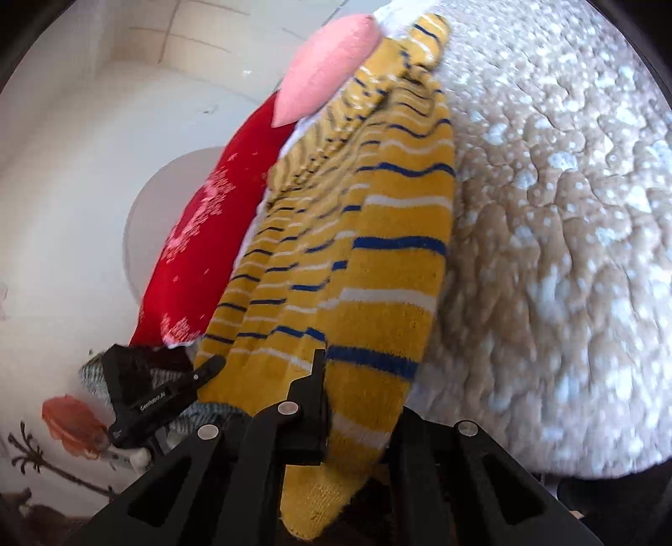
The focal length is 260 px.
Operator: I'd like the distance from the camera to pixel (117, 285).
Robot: Approximately 45.7 inches.
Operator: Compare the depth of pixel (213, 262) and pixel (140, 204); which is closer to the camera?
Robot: Pixel (213, 262).
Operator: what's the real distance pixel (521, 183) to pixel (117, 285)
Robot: Approximately 68.5 inches.
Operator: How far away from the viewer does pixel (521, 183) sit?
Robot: Approximately 3.5 inches.
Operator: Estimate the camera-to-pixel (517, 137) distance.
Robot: Approximately 3.5 inches.
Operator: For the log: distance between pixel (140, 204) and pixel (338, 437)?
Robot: Approximately 73.2 inches.
